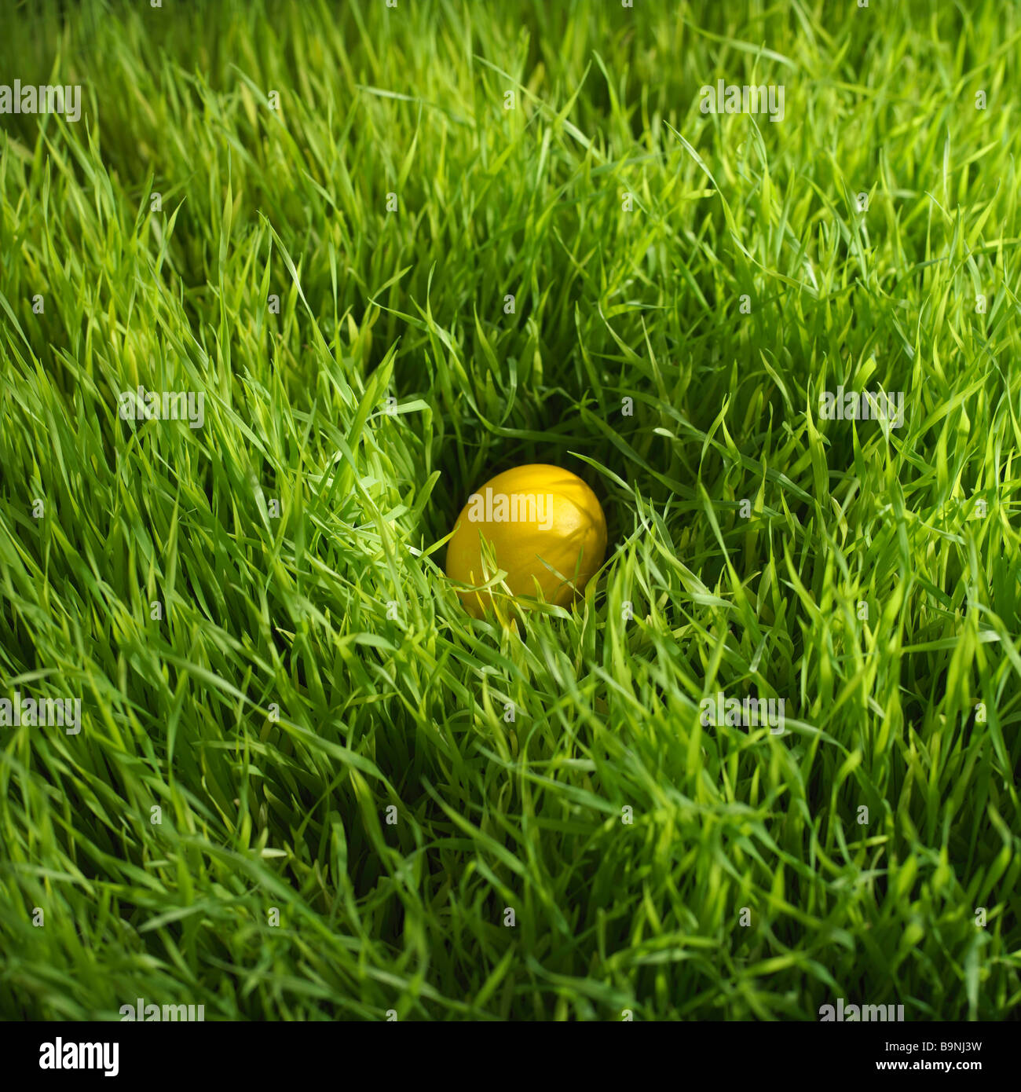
Query: Is the yellow egg near (528, 535) out past 60 centimetres from the camera?
Result: No
Query: Estimate depth: pixel (368, 605).
Result: About 42.8 centimetres
Query: How far apart are pixel (368, 605) and the yellow egg near (528, 535) in real space, point to point?
Result: About 5.3 centimetres
Query: How far is pixel (431, 428) from me, looking through this camera?
Result: About 47.7 centimetres
Query: Estimate, in the real 3D scene, the distance from pixel (431, 428) to pixel (2, 712).
Result: About 15.4 centimetres
Query: Could you estimate how far pixel (205, 446) is from the camera?
Result: About 44.4 centimetres
